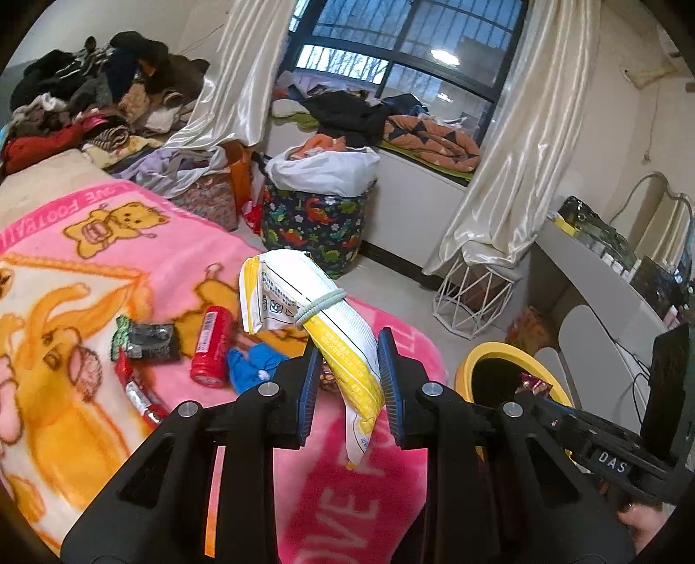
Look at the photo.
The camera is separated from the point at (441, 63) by 1515 millimetres.
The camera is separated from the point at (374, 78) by 1751 millimetres.
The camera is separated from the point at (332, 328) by 104 millimetres.
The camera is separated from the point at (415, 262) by 1544 millimetres.
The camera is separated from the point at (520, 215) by 1020 millimetres.
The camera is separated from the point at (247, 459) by 48 millimetres.
